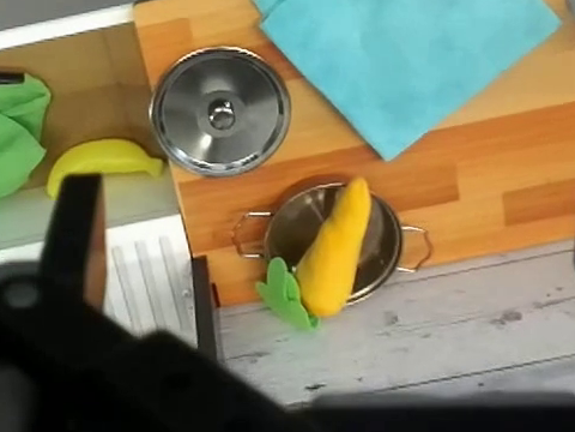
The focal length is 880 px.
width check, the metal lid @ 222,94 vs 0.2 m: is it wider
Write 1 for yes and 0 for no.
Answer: 0
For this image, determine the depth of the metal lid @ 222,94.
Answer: 0.619 m
